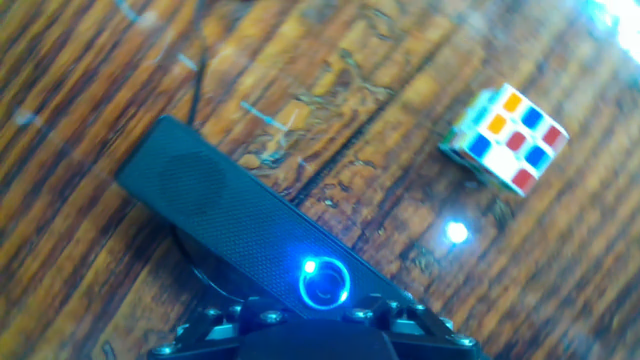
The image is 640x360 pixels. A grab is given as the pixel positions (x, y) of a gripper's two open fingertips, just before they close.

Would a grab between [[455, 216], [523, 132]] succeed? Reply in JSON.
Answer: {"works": false, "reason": "finger_hits_object"}

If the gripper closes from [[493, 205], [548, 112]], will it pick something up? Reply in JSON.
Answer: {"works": true}

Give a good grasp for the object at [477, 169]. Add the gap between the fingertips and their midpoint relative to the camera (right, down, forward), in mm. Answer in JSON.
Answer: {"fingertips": [[468, 188], [534, 101]], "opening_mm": 84, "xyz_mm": [139, -24, 352]}

